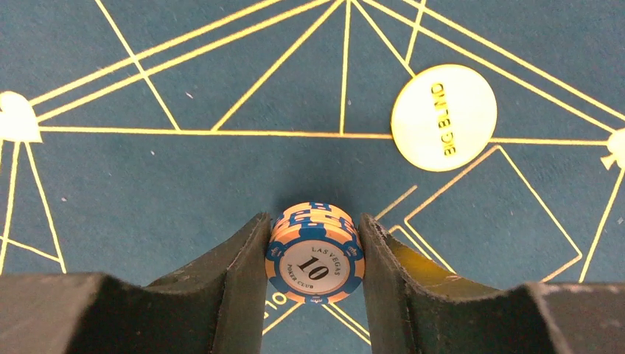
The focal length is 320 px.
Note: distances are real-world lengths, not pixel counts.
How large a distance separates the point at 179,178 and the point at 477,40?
0.150m

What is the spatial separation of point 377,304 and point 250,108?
0.097 m

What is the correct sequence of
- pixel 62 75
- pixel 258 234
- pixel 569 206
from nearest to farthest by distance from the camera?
pixel 258 234
pixel 62 75
pixel 569 206

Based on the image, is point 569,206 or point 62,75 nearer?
point 62,75

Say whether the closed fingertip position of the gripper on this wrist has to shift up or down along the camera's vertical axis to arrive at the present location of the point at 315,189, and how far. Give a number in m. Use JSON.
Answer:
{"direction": "up", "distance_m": 0.022}

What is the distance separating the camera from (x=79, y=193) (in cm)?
15.5

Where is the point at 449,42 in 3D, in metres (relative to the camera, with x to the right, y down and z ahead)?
(0.057, -0.060, 0.138)

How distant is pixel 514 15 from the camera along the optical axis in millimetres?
135

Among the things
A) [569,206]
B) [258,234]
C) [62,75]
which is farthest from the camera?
[569,206]

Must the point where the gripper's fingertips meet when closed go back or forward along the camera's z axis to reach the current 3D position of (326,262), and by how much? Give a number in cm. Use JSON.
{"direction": "back", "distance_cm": 2.0}

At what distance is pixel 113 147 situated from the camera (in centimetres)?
14.8

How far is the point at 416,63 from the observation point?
0.141 m

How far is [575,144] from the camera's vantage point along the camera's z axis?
156mm

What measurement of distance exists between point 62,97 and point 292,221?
115mm

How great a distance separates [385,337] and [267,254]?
0.055 m

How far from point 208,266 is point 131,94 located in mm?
98

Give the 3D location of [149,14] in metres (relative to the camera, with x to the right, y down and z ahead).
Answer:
(-0.069, -0.068, 0.130)

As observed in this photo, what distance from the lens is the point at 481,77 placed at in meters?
0.142

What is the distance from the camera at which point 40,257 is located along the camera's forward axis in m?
0.166

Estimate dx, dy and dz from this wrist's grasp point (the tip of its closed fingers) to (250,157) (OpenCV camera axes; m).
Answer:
(-0.031, -0.038, 0.004)

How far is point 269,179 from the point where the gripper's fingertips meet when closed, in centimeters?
3.6

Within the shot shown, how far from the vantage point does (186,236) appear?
0.165 metres

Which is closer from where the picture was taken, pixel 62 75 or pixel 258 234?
pixel 258 234

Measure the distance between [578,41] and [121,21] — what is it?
196mm

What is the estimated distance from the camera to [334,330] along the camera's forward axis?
0.625 feet

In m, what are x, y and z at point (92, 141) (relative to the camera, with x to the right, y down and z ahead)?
(-0.104, -0.019, 0.146)

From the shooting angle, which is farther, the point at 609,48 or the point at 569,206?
the point at 569,206
